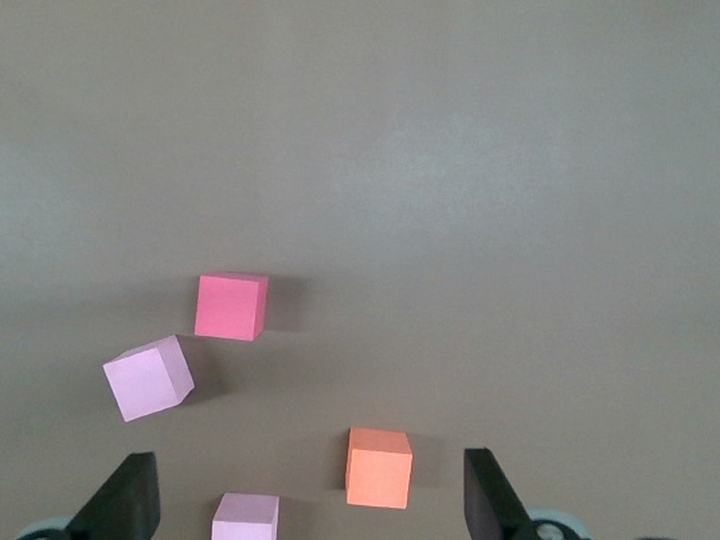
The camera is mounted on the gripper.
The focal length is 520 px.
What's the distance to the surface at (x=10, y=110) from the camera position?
Measured from the camera, the surface at (x=10, y=110) is 54.6 centimetres away.
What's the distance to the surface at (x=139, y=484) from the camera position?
Measured from the camera, the surface at (x=139, y=484) is 13.3 centimetres away.
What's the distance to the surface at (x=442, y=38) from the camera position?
Measured from the camera, the surface at (x=442, y=38) is 54.9 centimetres away.
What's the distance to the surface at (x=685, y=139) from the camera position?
Measured from the camera, the surface at (x=685, y=139) is 56.3 centimetres away.
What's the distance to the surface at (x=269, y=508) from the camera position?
Measured from the camera, the surface at (x=269, y=508) is 57.1 centimetres away.
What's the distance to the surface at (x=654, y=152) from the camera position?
Measured from the camera, the surface at (x=654, y=152) is 56.4 centimetres away.
